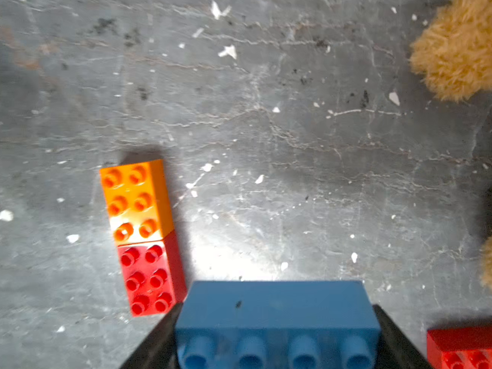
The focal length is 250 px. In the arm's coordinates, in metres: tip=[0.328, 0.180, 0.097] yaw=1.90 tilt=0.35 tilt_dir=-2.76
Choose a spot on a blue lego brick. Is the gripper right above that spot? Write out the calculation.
Blue lego brick: at (275, 340)
Where the gripper would land: (282, 316)
Gap right in the picture ≈ -0.002 m
Gap up in the picture ≈ 0.007 m (measured in the arm's xy plane; from this camera angle, the point appears below the landing spot)
Picture right, in the arm's axes = (cos(yaw), sin(yaw)) = (cos(1.90), sin(1.90)) = (-0.323, 0.946)
Picture up, in the arm's axes = (-sin(yaw), cos(yaw)) = (-0.946, -0.323)
Move = gap right × picture right + gap up × picture up = -0.002 × (-0.323, 0.946) + 0.007 × (-0.946, -0.323) = (-0.006, -0.004) m
New position = tip + move = (0.328, 0.180) + (-0.006, -0.004) = (0.322, 0.176) m
Distance to move = √((-0.006)² + (-0.004)²) = 0.007 m
Lined up (within 0.02 m)? 0.007 < 0.02, so yes
